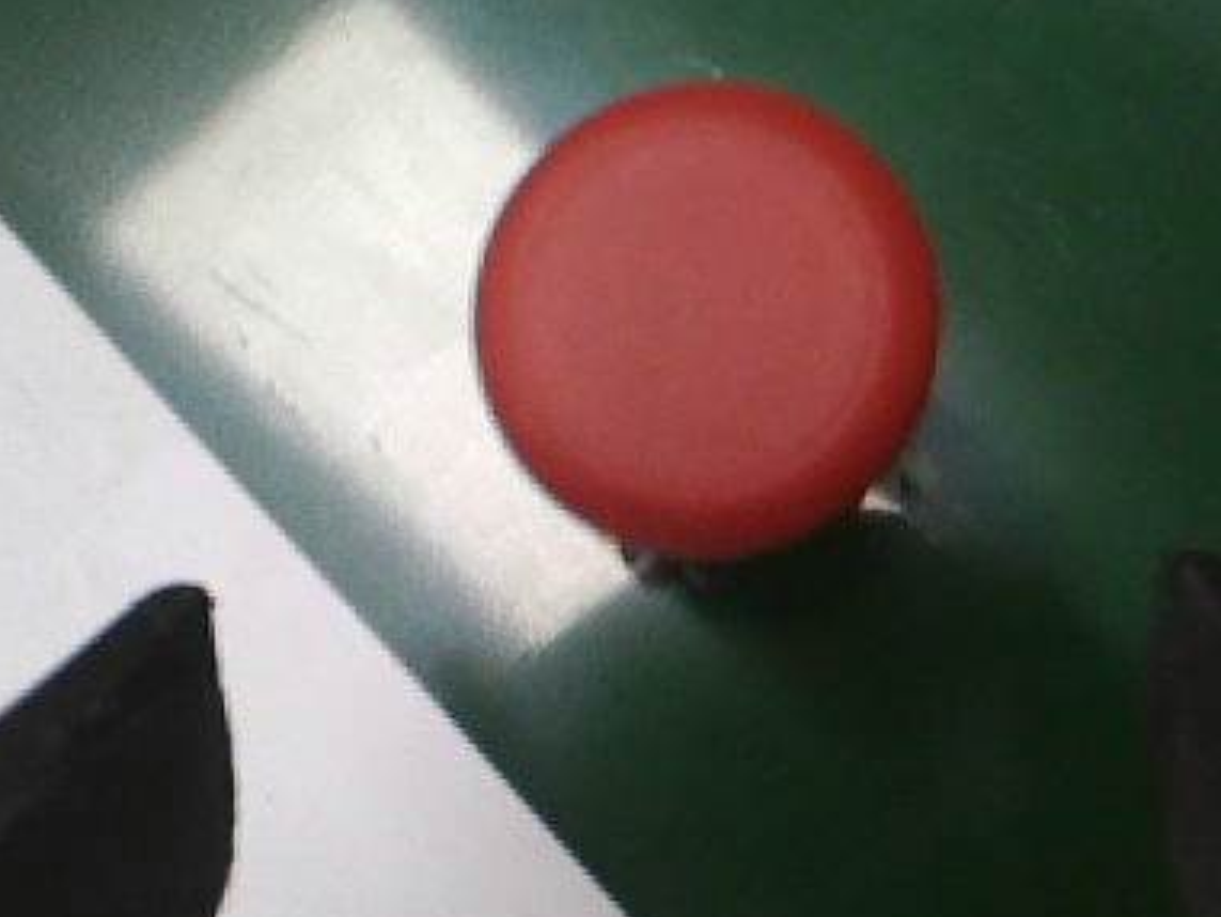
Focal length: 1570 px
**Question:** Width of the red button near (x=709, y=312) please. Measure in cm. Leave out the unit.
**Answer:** 3.5

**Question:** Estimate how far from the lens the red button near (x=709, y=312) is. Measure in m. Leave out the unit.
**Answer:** 0.116

